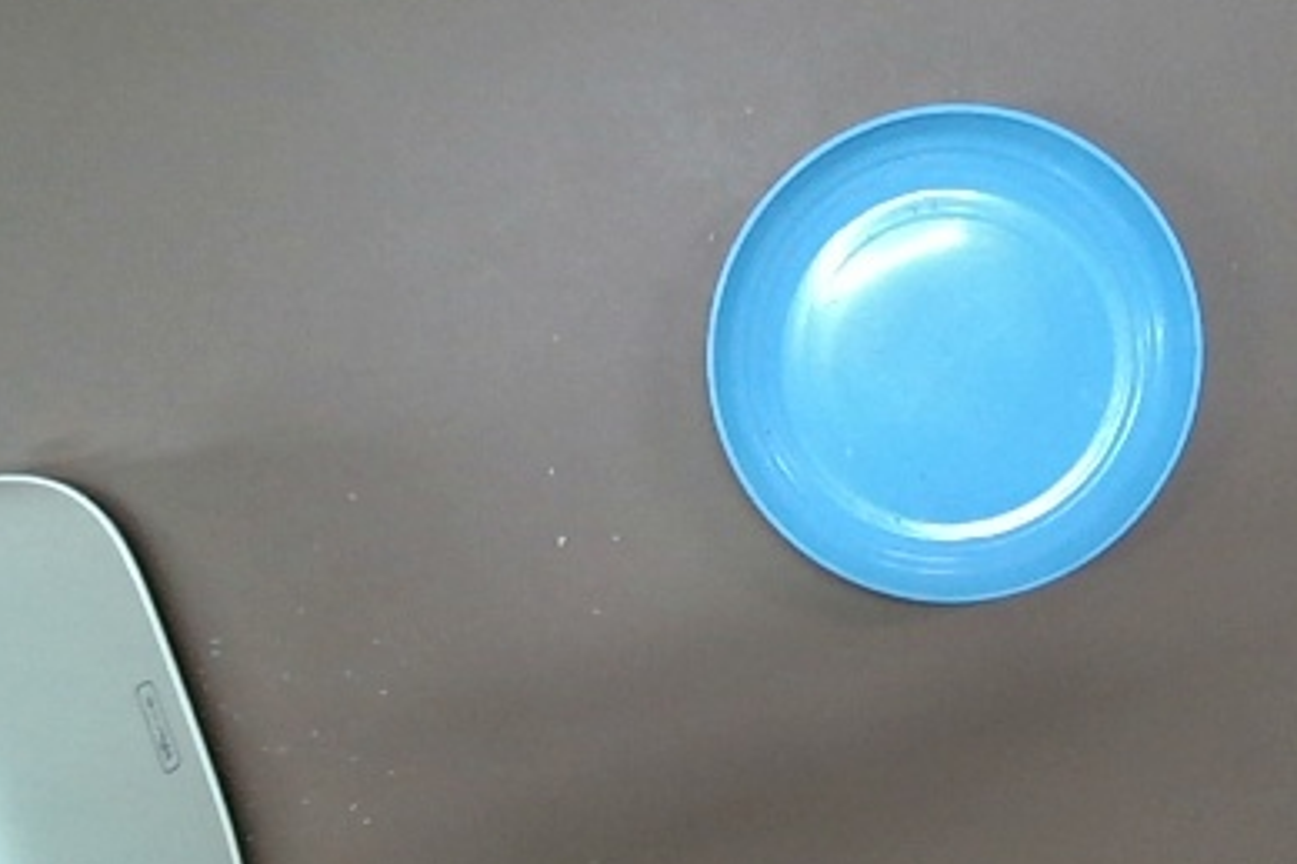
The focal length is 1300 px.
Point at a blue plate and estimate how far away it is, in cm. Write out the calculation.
Position in the image: (955, 331)
Edges: (955, 108), (955, 602)
Size in the image = 602 − 108 = 494 px
Actual size ≈ 19.9 cm
Depth = focal length × actual size / size in the image = 1300 × 19.9 / 494 = 52.4 cm
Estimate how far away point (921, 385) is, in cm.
53.4
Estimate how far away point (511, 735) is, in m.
0.560
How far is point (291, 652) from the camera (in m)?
0.555
